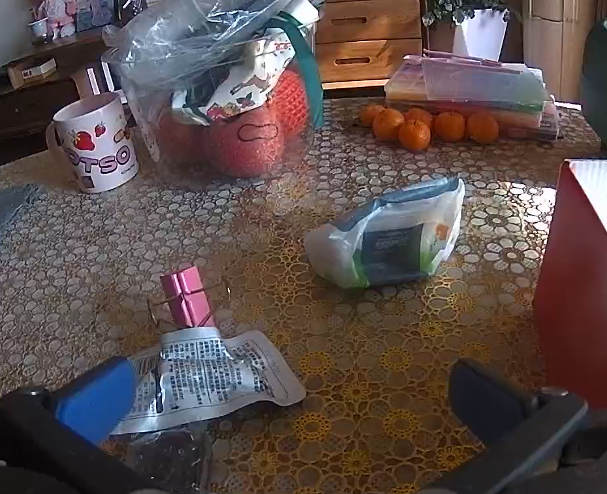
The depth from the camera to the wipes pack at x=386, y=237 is 12 inches.
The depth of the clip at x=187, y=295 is 11 inches.
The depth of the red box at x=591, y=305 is 8 inches.
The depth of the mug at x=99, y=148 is 19 inches.
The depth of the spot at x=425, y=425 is 10 inches.
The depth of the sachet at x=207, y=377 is 10 inches.
